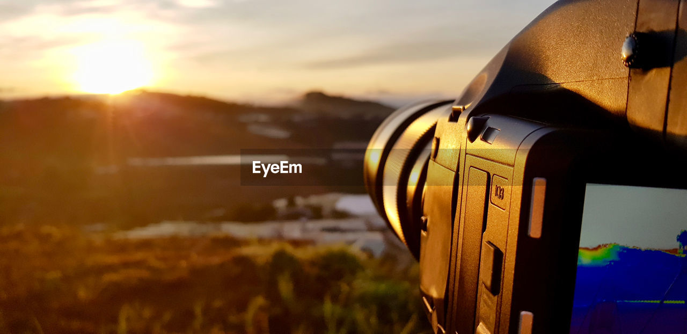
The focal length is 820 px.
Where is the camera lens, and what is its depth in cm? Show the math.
Location: (402, 167)
Endpoints: (400, 240), (411, 105)
Size in the image = sqrt((411 - 400)**2 + (240 - 105)**2) = 135 px
True size ~ 7.1 cm
Depth = focal length * true size / size in the image = 820 * 7.1 / 135 = 43.1 cm
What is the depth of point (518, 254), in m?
0.235
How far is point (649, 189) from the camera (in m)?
0.230
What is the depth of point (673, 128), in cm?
22.2
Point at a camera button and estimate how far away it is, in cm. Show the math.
Location: (536, 208)
Endpoints: (534, 238), (539, 177)
Size in the image = sqrt((539 - 534)**2 + (238 - 177)**2) = 61 px
True size ~ 1.7 cm
Depth = focal length * true size / size in the image = 820 * 1.7 / 61 = 22.9 cm
